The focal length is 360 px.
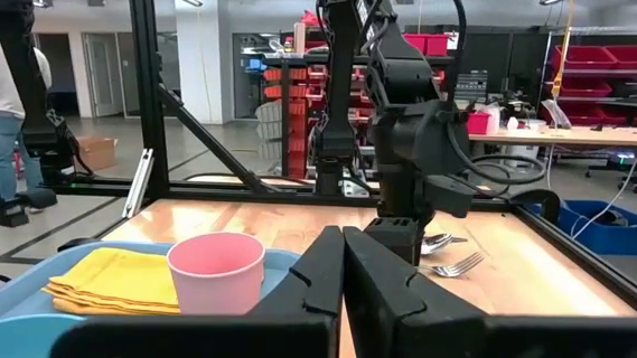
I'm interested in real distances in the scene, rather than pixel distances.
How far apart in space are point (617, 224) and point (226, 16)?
15.132 ft

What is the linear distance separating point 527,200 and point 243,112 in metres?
4.647

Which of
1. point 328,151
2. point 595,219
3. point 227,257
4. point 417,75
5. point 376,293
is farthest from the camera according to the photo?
point 595,219

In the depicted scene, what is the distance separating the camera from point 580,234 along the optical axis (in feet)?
7.904

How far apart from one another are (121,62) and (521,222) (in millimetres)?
5474

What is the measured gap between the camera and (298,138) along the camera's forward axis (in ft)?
8.388

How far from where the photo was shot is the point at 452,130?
368 mm

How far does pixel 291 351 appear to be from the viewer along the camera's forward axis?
0.114 feet

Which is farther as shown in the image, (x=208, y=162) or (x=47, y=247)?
(x=208, y=162)

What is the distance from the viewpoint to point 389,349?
2.45 inches

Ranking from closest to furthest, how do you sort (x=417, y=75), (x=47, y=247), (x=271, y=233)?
(x=417, y=75)
(x=271, y=233)
(x=47, y=247)

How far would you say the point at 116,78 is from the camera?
493.1cm

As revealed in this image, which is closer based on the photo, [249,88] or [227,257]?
[227,257]

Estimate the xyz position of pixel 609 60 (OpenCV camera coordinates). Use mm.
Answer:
(2855, -1161, 3670)

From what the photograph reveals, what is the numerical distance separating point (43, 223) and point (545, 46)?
4.758 m

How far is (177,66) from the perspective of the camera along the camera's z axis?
4.818m

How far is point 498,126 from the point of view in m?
2.391

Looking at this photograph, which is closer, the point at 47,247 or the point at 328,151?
the point at 328,151

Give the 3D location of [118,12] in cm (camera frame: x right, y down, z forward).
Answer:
(-264.5, -219.4, 465.8)

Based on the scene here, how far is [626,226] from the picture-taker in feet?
7.753

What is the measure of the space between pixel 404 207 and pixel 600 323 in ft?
1.391

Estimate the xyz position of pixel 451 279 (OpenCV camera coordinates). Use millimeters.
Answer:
(176, 133, 488)

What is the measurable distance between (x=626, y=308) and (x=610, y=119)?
4127 mm
